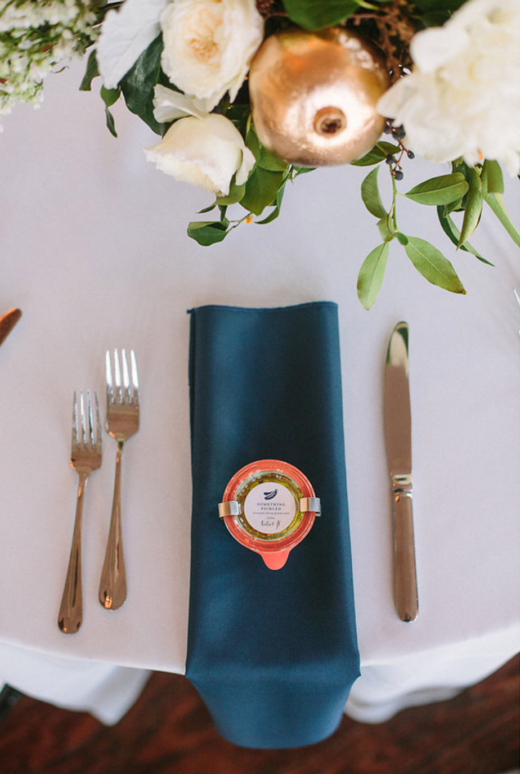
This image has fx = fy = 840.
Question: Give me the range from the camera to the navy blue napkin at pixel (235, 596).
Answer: It's 63.9 centimeters away.

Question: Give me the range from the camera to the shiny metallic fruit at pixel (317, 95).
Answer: It's 46.9 centimeters away.

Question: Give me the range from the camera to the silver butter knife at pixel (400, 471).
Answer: It's 67.3 centimeters away.

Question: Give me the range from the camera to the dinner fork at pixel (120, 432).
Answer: It's 69.3 centimeters away.

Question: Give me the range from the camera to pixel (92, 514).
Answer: It's 67.3 centimeters away.

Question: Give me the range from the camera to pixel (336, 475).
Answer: It's 66.1 centimeters away.

